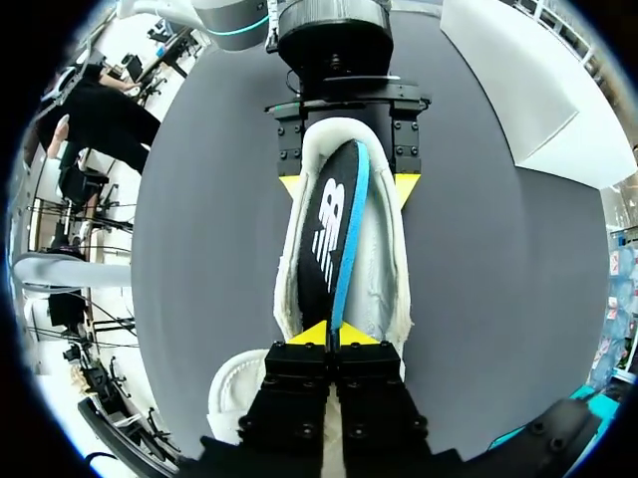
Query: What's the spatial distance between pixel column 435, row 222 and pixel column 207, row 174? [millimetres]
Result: 303 mm
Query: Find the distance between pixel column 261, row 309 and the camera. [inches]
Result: 8.5 in
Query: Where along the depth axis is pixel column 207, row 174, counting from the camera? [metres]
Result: 0.254 m
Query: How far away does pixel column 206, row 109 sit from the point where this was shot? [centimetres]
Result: 28.0 cm
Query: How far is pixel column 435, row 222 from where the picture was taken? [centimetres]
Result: 19.4 cm
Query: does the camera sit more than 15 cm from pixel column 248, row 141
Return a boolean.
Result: True
